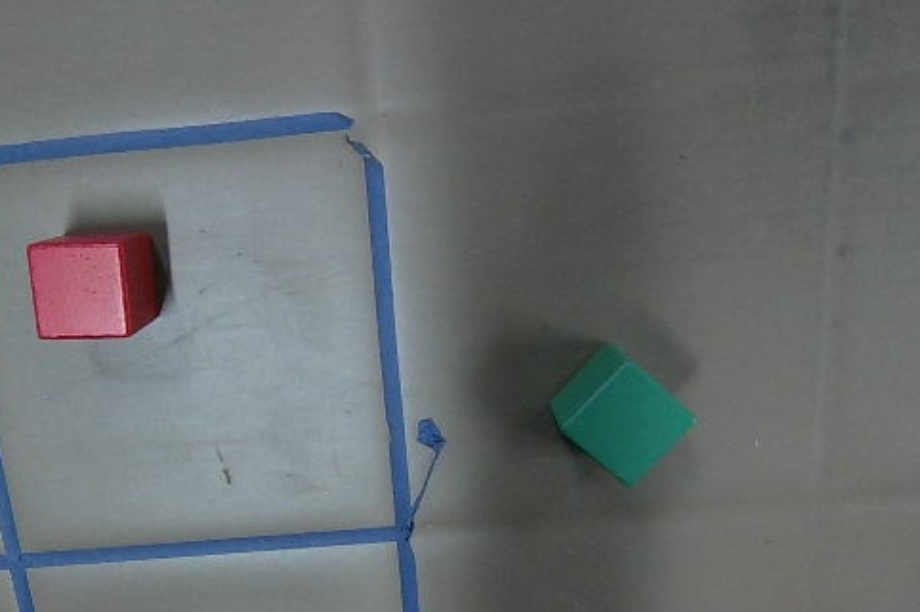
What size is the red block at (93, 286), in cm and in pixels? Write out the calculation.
Real size ≈ 6.1 cm
Opposite edges: (33, 290), (155, 282)
Apparent size = √((155 - 33)² + (290 - 282)²) = 122 px
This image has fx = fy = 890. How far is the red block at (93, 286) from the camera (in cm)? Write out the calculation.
Distance = focal length × real size / apparent size = 890 × 6.1 / 122 = 44.5 cm
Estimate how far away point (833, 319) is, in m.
0.498
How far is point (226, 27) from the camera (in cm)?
43.6
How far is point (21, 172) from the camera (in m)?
0.450
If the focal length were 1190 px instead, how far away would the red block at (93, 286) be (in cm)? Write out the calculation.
Distance = focal length × real size / apparent size = 1190 × 6.1 / 122 = 59.5 cm
